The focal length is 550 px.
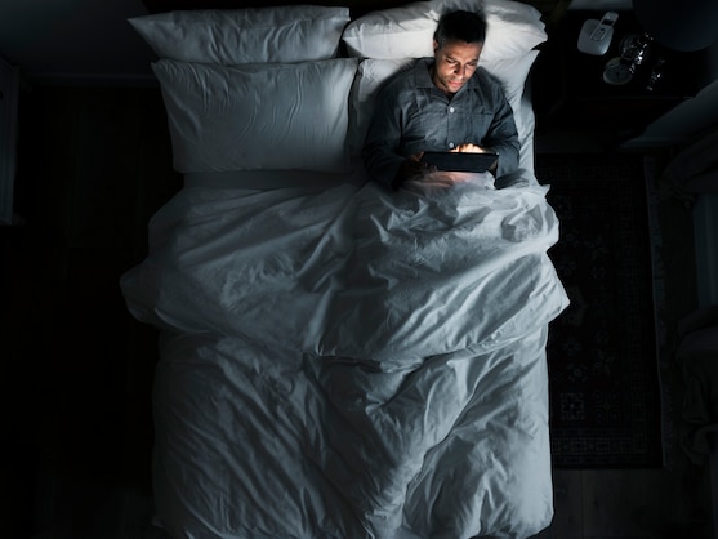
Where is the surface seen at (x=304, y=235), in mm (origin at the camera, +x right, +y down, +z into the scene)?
(-152, -96, 1557)

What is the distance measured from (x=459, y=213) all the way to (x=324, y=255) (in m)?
0.39

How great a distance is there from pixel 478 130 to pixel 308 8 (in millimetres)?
632

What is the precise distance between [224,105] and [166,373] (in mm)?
778

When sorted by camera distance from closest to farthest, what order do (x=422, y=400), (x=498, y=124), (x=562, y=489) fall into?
(x=422, y=400) < (x=498, y=124) < (x=562, y=489)

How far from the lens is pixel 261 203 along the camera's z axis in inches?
64.2

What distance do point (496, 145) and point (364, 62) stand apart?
0.48 meters

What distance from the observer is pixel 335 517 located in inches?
56.3

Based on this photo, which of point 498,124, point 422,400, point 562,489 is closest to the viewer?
point 422,400

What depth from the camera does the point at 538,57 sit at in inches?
73.0

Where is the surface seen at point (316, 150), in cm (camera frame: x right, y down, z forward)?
(-13, -35, 164)

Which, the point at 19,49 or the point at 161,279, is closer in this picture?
the point at 161,279

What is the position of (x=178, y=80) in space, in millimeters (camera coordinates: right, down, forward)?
(-526, -550, 1610)

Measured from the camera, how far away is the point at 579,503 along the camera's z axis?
2089 mm

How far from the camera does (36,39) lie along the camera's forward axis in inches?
72.4

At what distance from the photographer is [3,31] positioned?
178 cm

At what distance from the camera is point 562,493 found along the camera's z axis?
2088mm

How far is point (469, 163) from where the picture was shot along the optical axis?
1.56 metres

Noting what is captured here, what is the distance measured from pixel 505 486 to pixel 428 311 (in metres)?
0.49

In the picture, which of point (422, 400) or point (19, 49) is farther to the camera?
point (19, 49)

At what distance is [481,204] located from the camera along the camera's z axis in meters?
1.55

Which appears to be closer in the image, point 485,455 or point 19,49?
point 485,455

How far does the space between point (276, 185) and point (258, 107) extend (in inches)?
9.2
